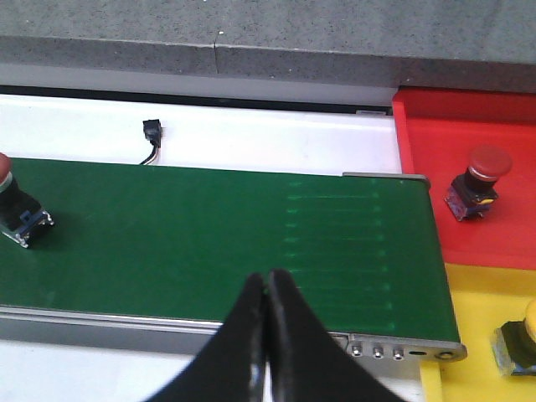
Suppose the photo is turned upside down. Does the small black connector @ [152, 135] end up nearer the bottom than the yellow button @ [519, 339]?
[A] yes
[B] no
A
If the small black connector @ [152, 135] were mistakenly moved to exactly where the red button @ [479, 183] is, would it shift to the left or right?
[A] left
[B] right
B
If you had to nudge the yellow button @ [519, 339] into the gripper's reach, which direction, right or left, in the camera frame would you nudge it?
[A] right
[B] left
B
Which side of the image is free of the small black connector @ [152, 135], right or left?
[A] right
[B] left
A
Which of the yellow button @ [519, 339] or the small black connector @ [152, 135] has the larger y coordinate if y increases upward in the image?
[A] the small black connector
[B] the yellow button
A
